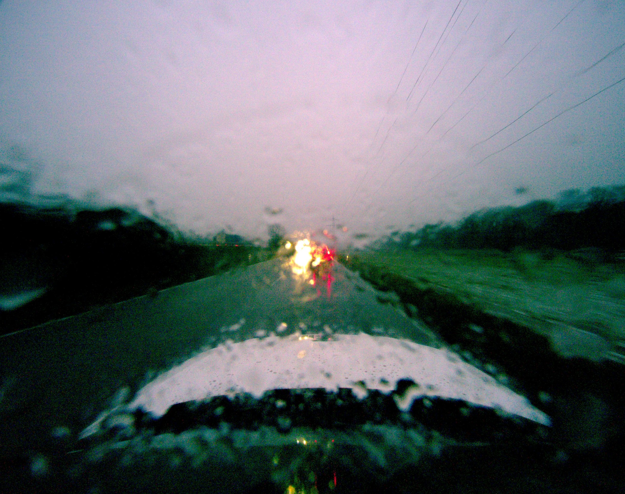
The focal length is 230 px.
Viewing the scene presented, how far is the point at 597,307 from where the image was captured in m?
15.2

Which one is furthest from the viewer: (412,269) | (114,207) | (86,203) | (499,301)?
(412,269)

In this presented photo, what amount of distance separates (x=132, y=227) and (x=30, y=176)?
437cm

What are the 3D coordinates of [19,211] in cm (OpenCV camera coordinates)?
(-1164, -133, 917)

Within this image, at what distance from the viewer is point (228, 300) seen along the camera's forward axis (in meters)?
6.84

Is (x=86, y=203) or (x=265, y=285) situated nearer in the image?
(x=265, y=285)

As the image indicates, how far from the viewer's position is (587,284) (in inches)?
897

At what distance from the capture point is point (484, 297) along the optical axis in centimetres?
1820

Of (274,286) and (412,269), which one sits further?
(412,269)

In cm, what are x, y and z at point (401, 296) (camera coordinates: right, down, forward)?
(257, 152, 711)

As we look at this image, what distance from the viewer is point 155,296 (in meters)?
8.07

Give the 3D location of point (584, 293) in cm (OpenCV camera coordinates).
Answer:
(2184, 383, 1906)

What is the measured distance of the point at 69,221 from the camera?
10667mm

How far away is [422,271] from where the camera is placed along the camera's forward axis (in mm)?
38375

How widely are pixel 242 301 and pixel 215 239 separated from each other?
210ft

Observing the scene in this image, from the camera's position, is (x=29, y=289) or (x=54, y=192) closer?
(x=29, y=289)

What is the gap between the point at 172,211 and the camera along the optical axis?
57.2 feet

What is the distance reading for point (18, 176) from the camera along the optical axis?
402 inches

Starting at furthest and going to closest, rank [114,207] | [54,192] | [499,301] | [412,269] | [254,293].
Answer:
[412,269] > [499,301] > [114,207] > [54,192] > [254,293]

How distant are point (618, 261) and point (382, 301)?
60316mm

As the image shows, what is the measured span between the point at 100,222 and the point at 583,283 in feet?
131

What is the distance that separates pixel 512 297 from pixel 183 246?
26996mm

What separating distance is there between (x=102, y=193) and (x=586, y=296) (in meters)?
34.8
